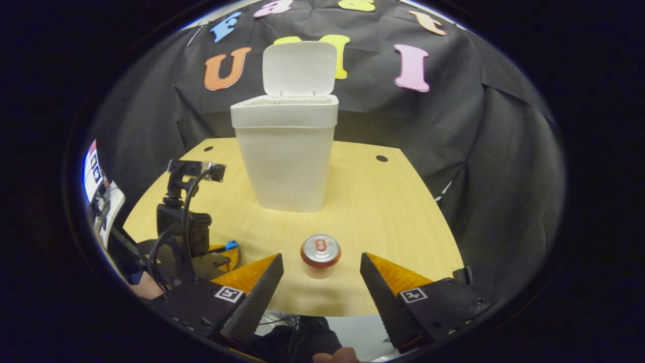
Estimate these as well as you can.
[request] What is the depth value of the point at (357, 126) in centimeters? Use a full sentence.
[reply] From the look of it, the point at (357, 126) is 68.9 centimeters from the camera.
[request] What is the depth value of the point at (405, 119) in centimeters? Use a full sentence.
[reply] From the look of it, the point at (405, 119) is 61.8 centimeters from the camera.
[request] What is the depth value of the point at (278, 133) in centimeters? Use a full sentence.
[reply] From the look of it, the point at (278, 133) is 24.8 centimeters from the camera.
[request] What is the depth value of the point at (417, 221) in centimeters? Use a full sentence.
[reply] From the look of it, the point at (417, 221) is 37.8 centimeters from the camera.
[request] What is the depth value of the point at (294, 149) in centimeters? Use a full sentence.
[reply] From the look of it, the point at (294, 149) is 27.4 centimeters from the camera.
[request] What is the depth value of the point at (391, 259) in centimeters? Use a full sentence.
[reply] From the look of it, the point at (391, 259) is 29.4 centimeters from the camera.
